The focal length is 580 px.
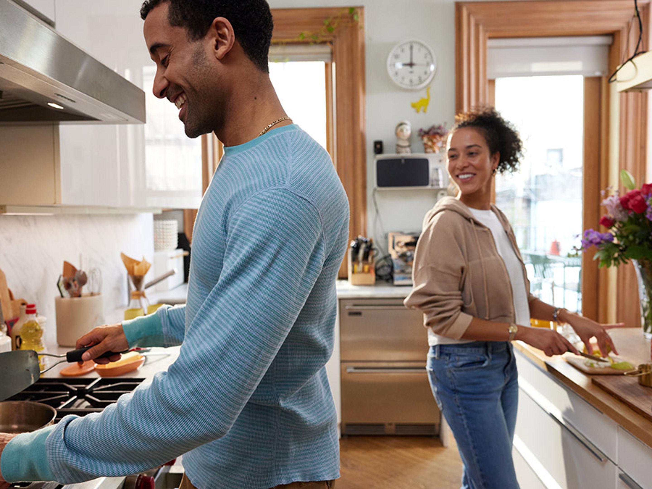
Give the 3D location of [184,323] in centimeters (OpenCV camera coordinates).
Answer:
(-29, 16, 116)

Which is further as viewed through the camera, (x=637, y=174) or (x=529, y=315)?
(x=637, y=174)

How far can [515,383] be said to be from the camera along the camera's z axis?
1838 mm

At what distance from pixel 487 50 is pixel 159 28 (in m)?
3.32

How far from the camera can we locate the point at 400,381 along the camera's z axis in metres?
3.27

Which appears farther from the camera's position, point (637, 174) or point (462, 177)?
point (637, 174)

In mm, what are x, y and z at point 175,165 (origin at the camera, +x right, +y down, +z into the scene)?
(-701, -367, 2682)

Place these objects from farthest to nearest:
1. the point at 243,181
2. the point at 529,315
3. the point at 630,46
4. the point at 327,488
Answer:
the point at 630,46 → the point at 529,315 → the point at 327,488 → the point at 243,181

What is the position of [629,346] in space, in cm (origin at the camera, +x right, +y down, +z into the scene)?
(106, 36, 206)

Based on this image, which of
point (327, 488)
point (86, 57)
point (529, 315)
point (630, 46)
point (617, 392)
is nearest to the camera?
point (327, 488)

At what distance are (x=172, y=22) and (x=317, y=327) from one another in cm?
50

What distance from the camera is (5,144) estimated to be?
154cm

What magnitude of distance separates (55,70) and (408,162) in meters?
2.78

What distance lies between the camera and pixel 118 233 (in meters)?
2.77

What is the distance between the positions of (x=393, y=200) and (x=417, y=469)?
1.68m

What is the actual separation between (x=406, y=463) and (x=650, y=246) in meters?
1.66

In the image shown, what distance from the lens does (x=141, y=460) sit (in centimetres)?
73

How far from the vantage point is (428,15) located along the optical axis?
372 cm

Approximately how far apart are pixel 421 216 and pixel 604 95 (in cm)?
140

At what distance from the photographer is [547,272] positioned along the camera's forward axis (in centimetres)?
391

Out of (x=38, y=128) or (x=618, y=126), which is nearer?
(x=38, y=128)

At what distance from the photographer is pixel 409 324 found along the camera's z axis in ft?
10.6

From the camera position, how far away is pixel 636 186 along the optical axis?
3684mm
